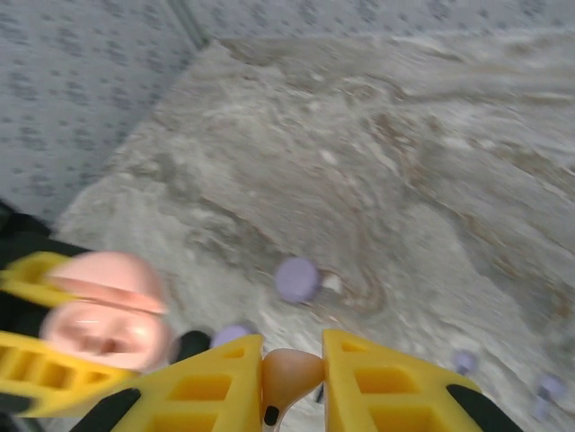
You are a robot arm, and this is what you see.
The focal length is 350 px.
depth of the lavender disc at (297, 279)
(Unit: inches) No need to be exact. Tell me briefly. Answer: The distance from the camera to the lavender disc at (297, 279) is 14 inches.
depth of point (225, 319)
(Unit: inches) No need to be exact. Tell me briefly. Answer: The distance from the camera to point (225, 319) is 16 inches.
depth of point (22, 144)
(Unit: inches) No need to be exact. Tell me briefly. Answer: The distance from the camera to point (22, 144) is 24 inches.
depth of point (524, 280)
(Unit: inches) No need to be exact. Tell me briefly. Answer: The distance from the camera to point (524, 280) is 12 inches.
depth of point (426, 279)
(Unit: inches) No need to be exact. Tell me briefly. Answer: The distance from the camera to point (426, 279) is 13 inches.
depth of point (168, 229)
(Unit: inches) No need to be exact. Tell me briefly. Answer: The distance from the camera to point (168, 229) is 20 inches.
